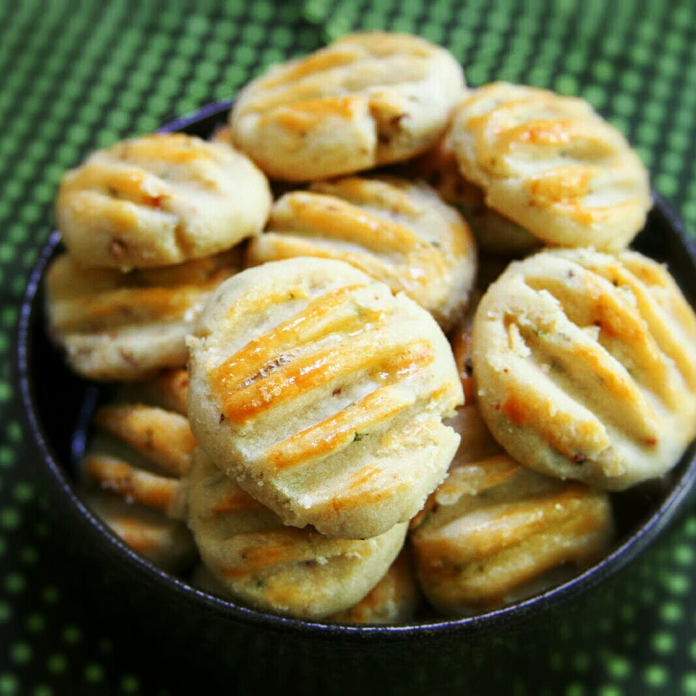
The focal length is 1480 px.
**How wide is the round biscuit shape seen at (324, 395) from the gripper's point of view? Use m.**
0.043

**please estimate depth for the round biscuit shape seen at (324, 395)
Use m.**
0.218

